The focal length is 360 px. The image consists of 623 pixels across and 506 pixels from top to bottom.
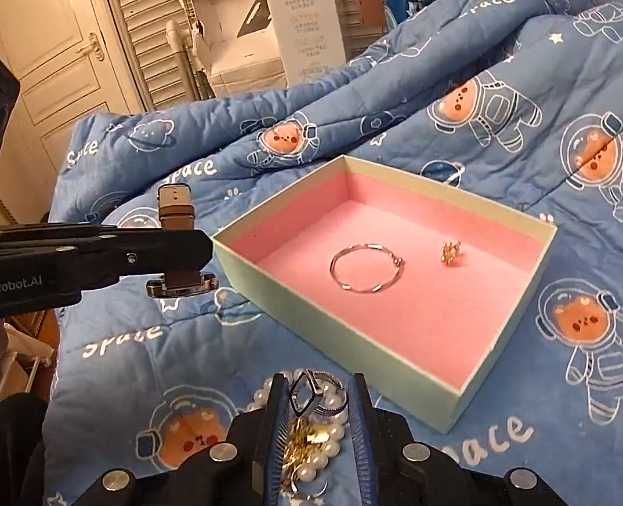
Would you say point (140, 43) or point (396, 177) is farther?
point (140, 43)

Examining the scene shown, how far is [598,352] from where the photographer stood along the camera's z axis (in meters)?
0.169

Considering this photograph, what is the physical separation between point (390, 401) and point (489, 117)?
267mm

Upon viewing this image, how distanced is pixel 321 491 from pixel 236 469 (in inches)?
4.46

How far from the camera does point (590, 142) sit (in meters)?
0.237

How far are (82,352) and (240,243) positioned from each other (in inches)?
6.42

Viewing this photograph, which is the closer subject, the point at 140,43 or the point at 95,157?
the point at 95,157

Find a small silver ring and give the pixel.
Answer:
(311, 395)

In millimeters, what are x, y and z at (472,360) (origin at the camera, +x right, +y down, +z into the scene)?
(98, 63, 194)

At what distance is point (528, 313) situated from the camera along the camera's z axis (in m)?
0.209

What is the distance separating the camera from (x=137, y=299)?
279 millimetres

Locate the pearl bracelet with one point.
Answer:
(318,451)

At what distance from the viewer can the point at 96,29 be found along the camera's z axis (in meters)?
1.459

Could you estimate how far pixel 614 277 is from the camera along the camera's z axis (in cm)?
21.0

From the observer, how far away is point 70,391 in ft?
0.702

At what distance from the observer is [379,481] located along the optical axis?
0.066 meters

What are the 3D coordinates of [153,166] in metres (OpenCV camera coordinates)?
(-0.187, -0.107, 0.387)

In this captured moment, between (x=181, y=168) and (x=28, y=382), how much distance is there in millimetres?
1148

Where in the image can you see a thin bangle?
(368, 268)

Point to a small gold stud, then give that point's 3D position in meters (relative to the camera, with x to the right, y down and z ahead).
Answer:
[451,253], at (0.106, -0.001, 0.257)

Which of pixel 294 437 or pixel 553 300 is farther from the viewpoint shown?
pixel 553 300
